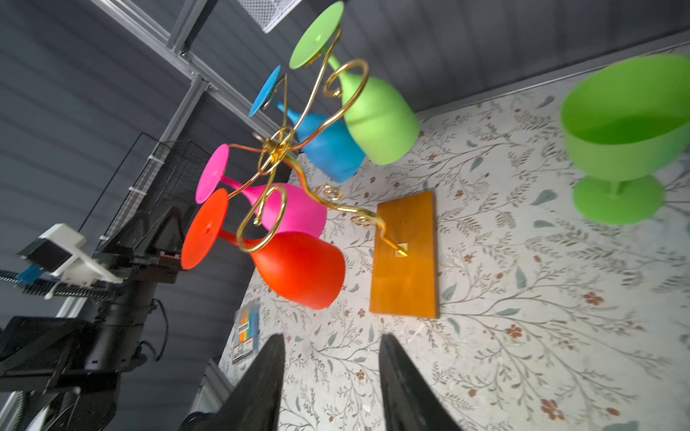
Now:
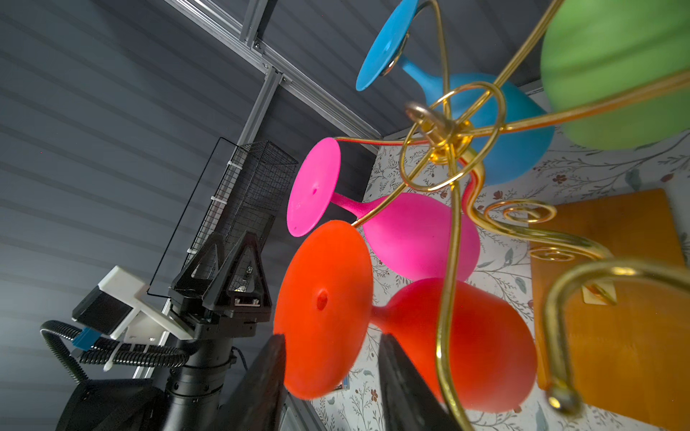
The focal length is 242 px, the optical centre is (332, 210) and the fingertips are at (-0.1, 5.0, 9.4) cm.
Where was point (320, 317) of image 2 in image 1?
[205, 236]
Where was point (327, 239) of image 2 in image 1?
[214, 199]
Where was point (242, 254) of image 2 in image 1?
[168, 221]
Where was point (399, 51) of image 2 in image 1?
[268, 98]
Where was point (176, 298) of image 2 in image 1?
[104, 258]
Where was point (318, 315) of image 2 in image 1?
[204, 235]
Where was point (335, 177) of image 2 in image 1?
[223, 167]
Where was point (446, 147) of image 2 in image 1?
[274, 154]
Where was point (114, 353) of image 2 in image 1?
[53, 288]
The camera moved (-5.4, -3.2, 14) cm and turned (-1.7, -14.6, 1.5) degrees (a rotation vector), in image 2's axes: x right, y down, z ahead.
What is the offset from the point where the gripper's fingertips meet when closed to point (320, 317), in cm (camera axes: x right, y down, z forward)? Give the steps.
Same point in image 1: (205, 236)
Lens distortion: small
Without the rotation = (205, 236) rotated by (1.7, 14.6, -1.5) degrees = (276, 229)
Parallax in y = 229 - 317 = -88 px
Pixels from centre = 229 - 210 = 19 px
Depth = (focal length * move down - pixels from centre * move ahead) / parallax = (242 * (-3.2) - 19 * 14) / (-88) = (-774.4 - 266) / (-88) = -1040.4 / (-88) = 11.8 cm
Right of the camera: about -0.6 cm
Down from the camera: about 4.9 cm
Offset = (right, down, depth) - fingertips = (-0.6, 4.9, 11.8) - (-0.1, 5.0, 9.4) = (-0.5, -0.1, 2.4) cm
Is that point where the fingertips would close? no
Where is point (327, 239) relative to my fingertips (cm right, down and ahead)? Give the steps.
Same point in image 1: (214, 199)
Lens distortion: small, but non-square pixels can throw off triangulation
Depth by eye: about 13.3 cm
Right of the camera = (x - centre x) * depth / focal length = (327 - 332) * 13.3 / 242 = -0.3 cm
Down from the camera = (y - centre y) * depth / focal length = (239 - 210) * 13.3 / 242 = 1.6 cm
Offset = (right, down, depth) - fingertips = (-0.3, 1.6, 13.3) - (-0.1, 5.0, 9.4) = (-0.2, -3.4, 3.9) cm
Is that point where the fingertips would close? no
